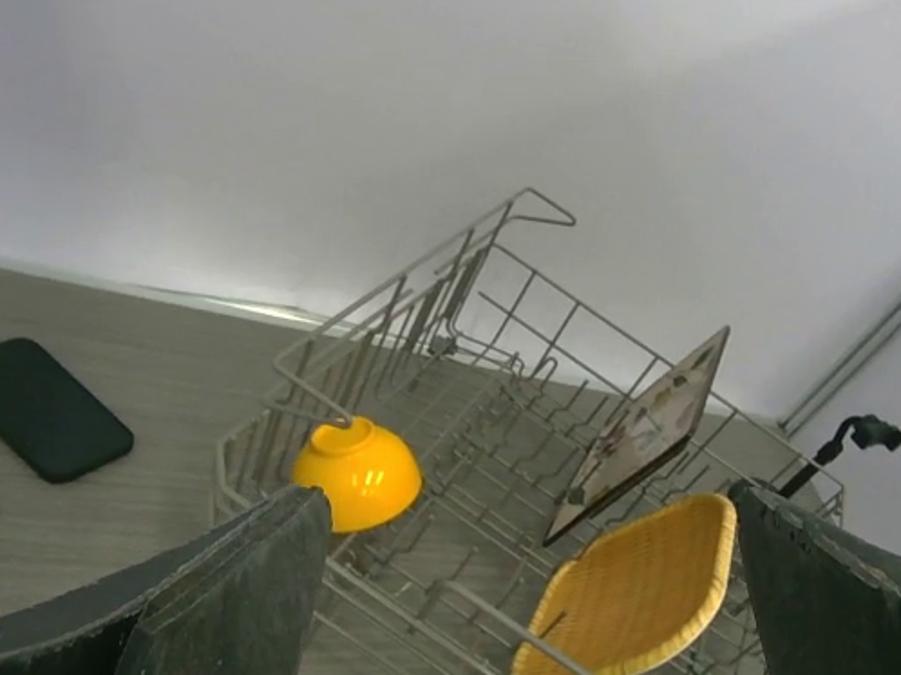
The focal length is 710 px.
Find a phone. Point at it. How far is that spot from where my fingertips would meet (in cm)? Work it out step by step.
Where the fingertips would meet: pixel (532, 498), depth ≈ 14.9 cm
Phone: pixel (42, 411), depth ≈ 58.5 cm
Ahead = object depth - fingertip depth = 58.5 - 14.9 = 43.6 cm
Right of the fingertips ≈ -41.8 cm
Down from the fingertips ≈ -1.8 cm
Straight-line distance = √(ahead² + right² + down²) = √(43.6² + (-41.8)² + (-1.8)²) = 60.4 cm
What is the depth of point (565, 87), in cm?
71.8
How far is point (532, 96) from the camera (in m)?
0.72
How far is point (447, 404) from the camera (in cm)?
82.3
